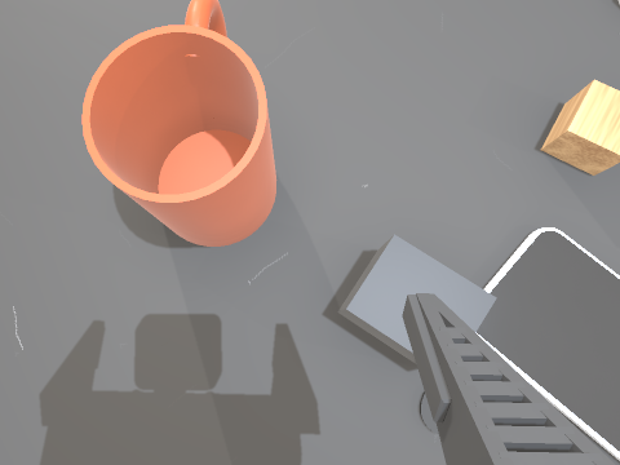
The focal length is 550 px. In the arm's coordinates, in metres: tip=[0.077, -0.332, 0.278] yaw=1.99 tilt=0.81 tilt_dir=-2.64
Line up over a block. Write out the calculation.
Block: at (403, 279)
Going straight down, the gripper lands at: (258, 317)
Offset right in the picture ≈ 0.066 m
Offset up in the picture ≈ 0.016 m
Picture right, in the arm's axes = (cos(yaw), sin(yaw)) = (cos(1.99), sin(1.99)) = (-0.407, 0.913)
Picture up, in the arm's axes = (-sin(yaw), cos(yaw)) = (-0.913, -0.407)
Move = offset right × picture right + offset up × picture up = 0.066 × (-0.407, 0.913) + 0.016 × (-0.913, -0.407) = (-0.041, 0.054) m
Goal = tip + move = (0.077, -0.332) + (-0.041, 0.054) = (0.036, -0.278) m
Length of the move = √((-0.041)² + 0.054²) = 0.068 m
Already lined up (within 0.02 m)? 0.068 ≥ 0.02, so no
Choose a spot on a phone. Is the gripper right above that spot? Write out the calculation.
Phone: at (581, 341)
Going straight down, the gripper lands at: (258, 317)
Offset right in the picture ≈ 0.158 m
Offset up in the picture ≈ -0.009 m
Picture right, in the arm's axes = (cos(yaw), sin(yaw)) = (cos(1.99), sin(1.99)) = (-0.407, 0.913)
Picture up, in the arm's axes = (-sin(yaw), cos(yaw)) = (-0.913, -0.407)
Move = offset right × picture right + offset up × picture up = 0.158 × (-0.407, 0.913) + (-0.009) × (-0.913, -0.407) = (-0.056, 0.148) m
Goal = tip + move = (0.077, -0.332) + (-0.056, 0.148) = (0.021, -0.184) m
Length of the move = √((-0.056)² + 0.148²) = 0.158 m
Lined up (within 0.02 m)? 0.158 ≥ 0.02, so no
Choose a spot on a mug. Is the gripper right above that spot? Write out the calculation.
Mug: at (185, 128)
Going straight down, the gripper lands at: (258, 317)
Offset right in the picture ≈ -0.040 m
Offset up in the picture ≈ 0.099 m
Picture right, in the arm's axes = (cos(yaw), sin(yaw)) = (cos(1.99), sin(1.99)) = (-0.407, 0.913)
Picture up, in the arm's axes = (-sin(yaw), cos(yaw)) = (-0.913, -0.407)
Move = offset right × picture right + offset up × picture up = -0.040 × (-0.407, 0.913) + 0.099 × (-0.913, -0.407) = (-0.074, -0.077) m
Goal = tip + move = (0.077, -0.332) + (-0.074, -0.077) = (0.003, -0.409) m
Length of the move = √((-0.074)² + (-0.077)²) = 0.107 m
Lined up (within 0.02 m)? 0.107 ≥ 0.02, so no
